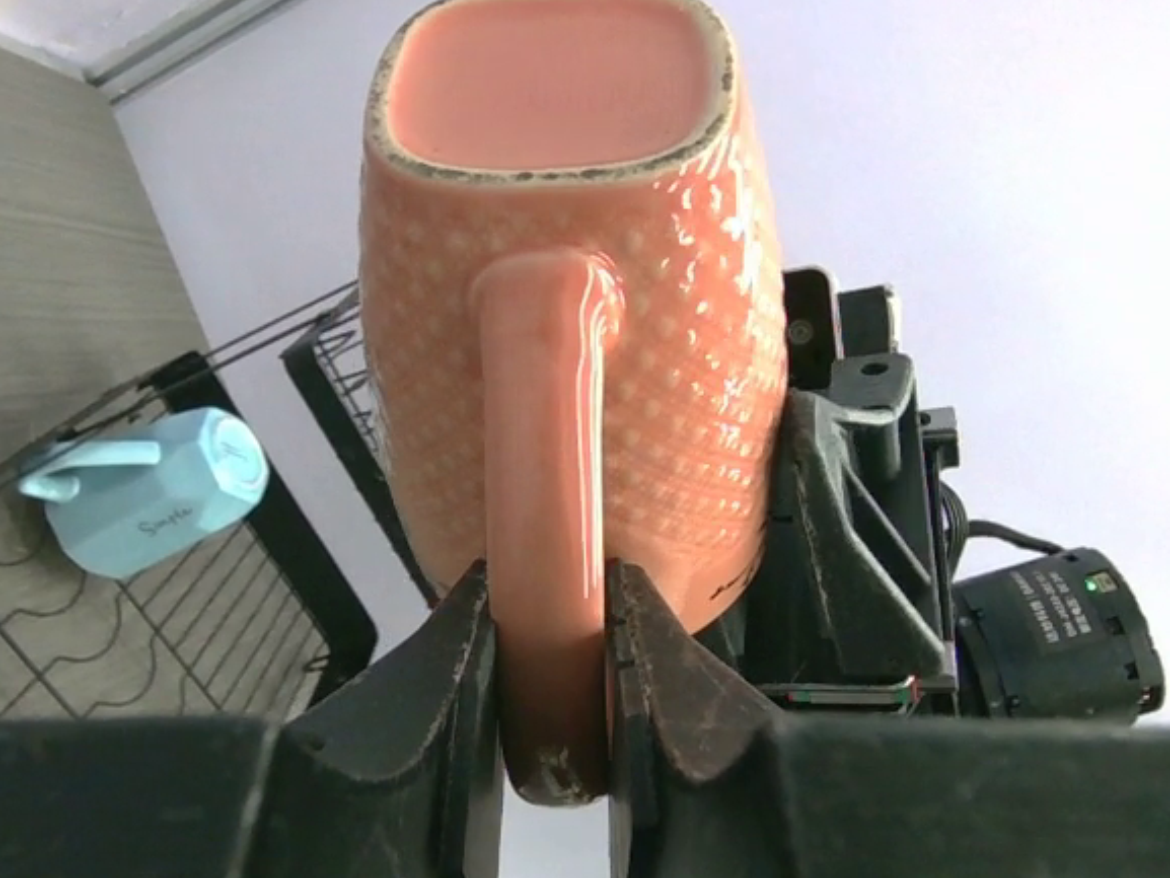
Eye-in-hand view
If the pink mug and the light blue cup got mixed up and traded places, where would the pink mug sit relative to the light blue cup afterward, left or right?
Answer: left
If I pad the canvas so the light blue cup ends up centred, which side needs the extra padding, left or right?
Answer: left
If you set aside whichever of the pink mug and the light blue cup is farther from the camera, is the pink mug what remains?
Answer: yes
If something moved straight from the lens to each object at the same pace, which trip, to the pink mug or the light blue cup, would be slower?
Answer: the light blue cup
